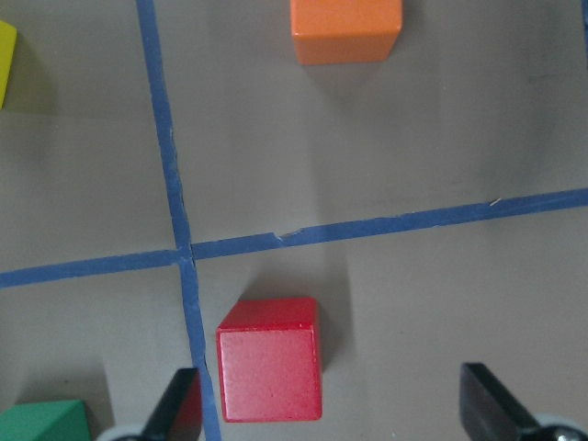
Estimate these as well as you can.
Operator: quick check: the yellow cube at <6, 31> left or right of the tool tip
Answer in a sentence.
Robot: Aligning the TCP with the yellow cube at <6, 31> requires a shift to the left.
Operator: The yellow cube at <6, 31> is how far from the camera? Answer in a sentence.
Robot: Relative to the camera, the yellow cube at <6, 31> sits at a depth of 23.6 centimetres.
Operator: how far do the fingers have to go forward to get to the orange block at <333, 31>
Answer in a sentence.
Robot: The approach depth from the fingertips to the orange block at <333, 31> is about 4.4 centimetres.
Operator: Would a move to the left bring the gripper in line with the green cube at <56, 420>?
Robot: Yes.
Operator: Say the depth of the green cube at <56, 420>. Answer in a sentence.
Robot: The green cube at <56, 420> appears at a camera distance of 24.1 centimetres.
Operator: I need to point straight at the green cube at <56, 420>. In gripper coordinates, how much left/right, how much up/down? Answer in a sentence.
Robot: The sideways and vertical offset from the gripper's axis to the green cube at <56, 420> is 14.9 centimetres to the left and 6.3 centimetres down.
